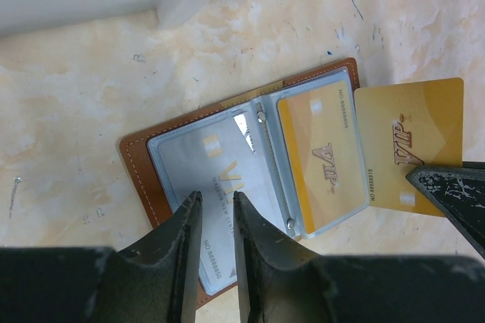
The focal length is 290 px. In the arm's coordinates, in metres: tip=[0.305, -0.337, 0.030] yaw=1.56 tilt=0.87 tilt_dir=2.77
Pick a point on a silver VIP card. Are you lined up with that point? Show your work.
Silver VIP card: at (207, 155)
Where the gripper would land, going straight down: (211, 196)
Gap right in the picture: about -0.002 m
Gap up in the picture: about 0.022 m
Picture right, in the arm's axes = (cos(yaw), sin(yaw)) = (cos(1.56), sin(1.56)) = (0.011, 1.000)
Picture up, in the arm's axes = (-sin(yaw), cos(yaw)) = (-1.000, 0.011)
Move = gap right * picture right + gap up * picture up = -0.002 * (0.011, 1.000) + 0.022 * (-1.000, 0.011) = (-0.022, -0.002) m
Target = tip + move = (0.305, -0.337) + (-0.022, -0.002) = (0.283, -0.339) m
Length of the move = sqrt((-0.022)^2 + (-0.002)^2) = 0.022 m
Lined up (within 0.02 m)? 0.022 >= 0.02, so no
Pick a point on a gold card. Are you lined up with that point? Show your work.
Gold card: at (409, 114)
Where the gripper would land, going straight down: (211, 196)
Gap right in the picture: about 0.112 m
Gap up in the picture: about 0.045 m
Picture right, in the arm's axes = (cos(yaw), sin(yaw)) = (cos(1.56), sin(1.56)) = (0.011, 1.000)
Picture up, in the arm's axes = (-sin(yaw), cos(yaw)) = (-1.000, 0.011)
Move = gap right * picture right + gap up * picture up = 0.112 * (0.011, 1.000) + 0.045 * (-1.000, 0.011) = (-0.044, 0.112) m
Target = tip + move = (0.305, -0.337) + (-0.044, 0.112) = (0.261, -0.225) m
Length of the move = sqrt((-0.044)^2 + 0.112^2) = 0.120 m
Lined up (within 0.02 m)? 0.120 >= 0.02, so no
